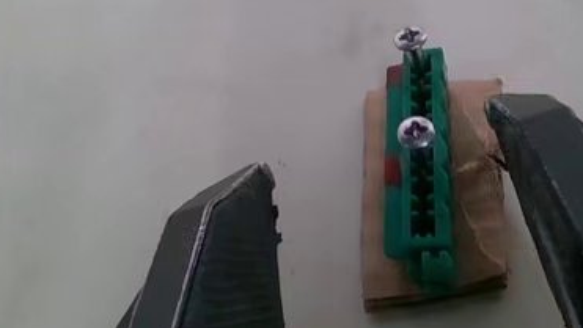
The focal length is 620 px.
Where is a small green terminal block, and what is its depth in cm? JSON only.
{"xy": [418, 233], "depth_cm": 9.8}
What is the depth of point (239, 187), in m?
0.10
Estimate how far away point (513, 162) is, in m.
0.10
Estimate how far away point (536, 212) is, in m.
0.09
